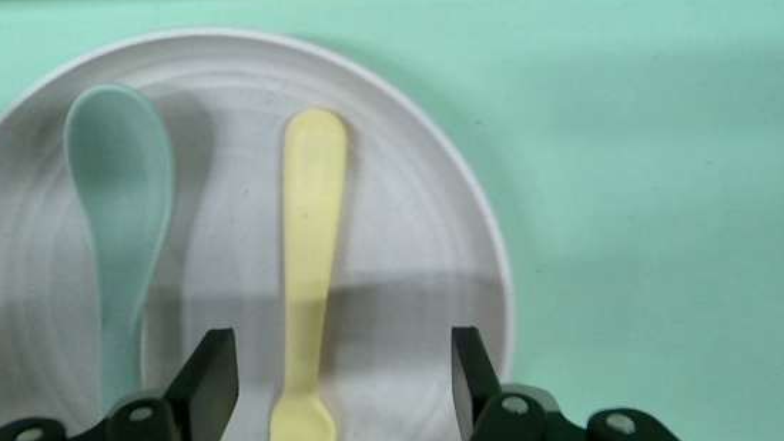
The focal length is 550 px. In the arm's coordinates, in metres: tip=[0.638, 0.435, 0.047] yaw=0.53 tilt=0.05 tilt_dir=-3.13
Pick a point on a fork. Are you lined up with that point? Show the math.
Fork: at (301, 433)
Going straight down, the gripper lands at: (354, 299)
Gap right in the image ≈ -0.020 m
Gap up in the image ≈ -0.048 m
Image right, in the arm's axes = (cos(yaw), sin(yaw)) = (cos(0.53), sin(0.53)) = (0.863, 0.506)
Image up, in the arm's axes = (-sin(yaw), cos(yaw)) = (-0.506, 0.863)
Move = gap right * image right + gap up * image up = -0.020 * (0.863, 0.506) + (-0.048) * (-0.506, 0.863) = (0.007, -0.052) m
Goal = tip + move = (0.638, 0.435) + (0.007, -0.052) = (0.645, 0.383) m
Length of the move = sqrt(0.007^2 + (-0.052)^2) = 0.052 m
Lined up (within 0.02 m)? 0.052 >= 0.02, so no
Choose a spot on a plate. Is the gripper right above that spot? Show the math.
Plate: at (422, 267)
Going straight down, the gripper lands at: (354, 299)
Gap right in the image ≈ 0.025 m
Gap up in the image ≈ 0.012 m
Image right, in the arm's axes = (cos(yaw), sin(yaw)) = (cos(0.53), sin(0.53)) = (0.863, 0.506)
Image up, in the arm's axes = (-sin(yaw), cos(yaw)) = (-0.506, 0.863)
Move = gap right * image right + gap up * image up = 0.025 * (0.863, 0.506) + 0.012 * (-0.506, 0.863) = (0.016, 0.023) m
Goal = tip + move = (0.638, 0.435) + (0.016, 0.023) = (0.654, 0.458) m
Length of the move = sqrt(0.016^2 + 0.023^2) = 0.028 m
Lined up (within 0.02 m)? 0.028 >= 0.02, so no
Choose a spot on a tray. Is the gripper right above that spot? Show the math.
Tray: at (630, 96)
Going straight down, the gripper lands at: (354, 299)
Gap right in the image ≈ 0.101 m
Gap up in the image ≈ 0.074 m
Image right, in the arm's axes = (cos(yaw), sin(yaw)) = (cos(0.53), sin(0.53)) = (0.863, 0.506)
Image up, in the arm's axes = (-sin(yaw), cos(yaw)) = (-0.506, 0.863)
Move = gap right * image right + gap up * image up = 0.101 * (0.863, 0.506) + 0.074 * (-0.506, 0.863) = (0.050, 0.115) m
Goal = tip + move = (0.638, 0.435) + (0.050, 0.115) = (0.688, 0.550) m
Length of the move = sqrt(0.050^2 + 0.115^2) = 0.125 m
Lined up (within 0.02 m)? 0.125 >= 0.02, so no
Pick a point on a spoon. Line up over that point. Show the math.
Spoon: at (114, 136)
Going straight down, the gripper lands at: (354, 299)
Gap right in the image ≈ -0.080 m
Gap up in the image ≈ 0.063 m
Image right, in the arm's axes = (cos(yaw), sin(yaw)) = (cos(0.53), sin(0.53)) = (0.863, 0.506)
Image up, in the arm's axes = (-sin(yaw), cos(yaw)) = (-0.506, 0.863)
Move = gap right * image right + gap up * image up = -0.080 * (0.863, 0.506) + 0.063 * (-0.506, 0.863) = (-0.101, 0.014) m
Goal = tip + move = (0.638, 0.435) + (-0.101, 0.014) = (0.537, 0.449) m
Length of the move = sqrt((-0.101)^2 + 0.014^2) = 0.102 m
Lined up already (within 0.02 m)? 0.102 >= 0.02, so no
